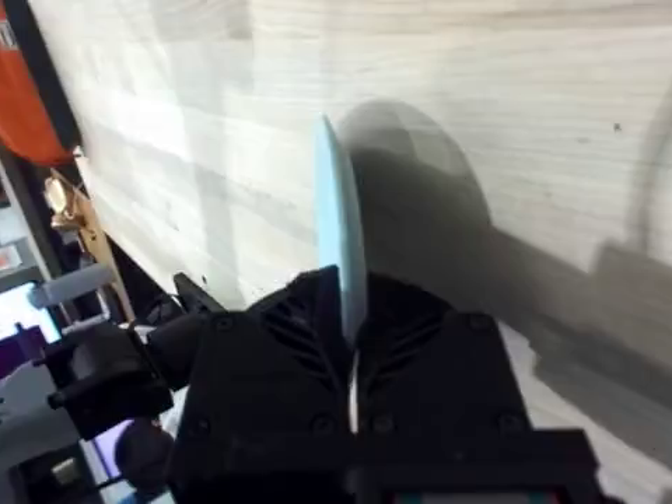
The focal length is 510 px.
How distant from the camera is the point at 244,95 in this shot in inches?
11.69

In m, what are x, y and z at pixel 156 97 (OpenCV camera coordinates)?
(-0.148, -0.128, 0.424)

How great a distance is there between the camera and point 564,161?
15.0 centimetres

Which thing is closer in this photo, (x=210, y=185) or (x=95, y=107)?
(x=210, y=185)

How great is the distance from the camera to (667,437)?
6.20 inches

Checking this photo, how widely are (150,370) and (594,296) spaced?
39.1 cm

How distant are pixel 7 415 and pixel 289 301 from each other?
32.3 centimetres

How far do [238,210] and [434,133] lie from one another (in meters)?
0.215

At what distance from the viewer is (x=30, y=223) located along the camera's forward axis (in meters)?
2.049

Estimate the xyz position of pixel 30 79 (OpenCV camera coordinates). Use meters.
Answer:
(-0.430, -0.244, 0.726)

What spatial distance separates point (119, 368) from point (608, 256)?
390 mm

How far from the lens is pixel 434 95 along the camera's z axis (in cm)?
18.0

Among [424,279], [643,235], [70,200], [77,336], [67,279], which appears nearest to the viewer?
[643,235]

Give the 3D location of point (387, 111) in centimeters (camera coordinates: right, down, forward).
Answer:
(2.0, -5.6, 20.3)

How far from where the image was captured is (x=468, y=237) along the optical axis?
19.4 centimetres

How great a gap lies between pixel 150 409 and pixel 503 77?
41.7 centimetres

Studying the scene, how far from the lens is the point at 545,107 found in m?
0.148

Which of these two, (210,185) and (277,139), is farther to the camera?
(210,185)

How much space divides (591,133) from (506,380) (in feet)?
0.240

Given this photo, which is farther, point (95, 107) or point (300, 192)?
point (95, 107)

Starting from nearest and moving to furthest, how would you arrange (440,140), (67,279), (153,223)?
1. (440,140)
2. (153,223)
3. (67,279)

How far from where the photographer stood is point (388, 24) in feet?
0.605

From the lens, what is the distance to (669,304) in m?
0.141
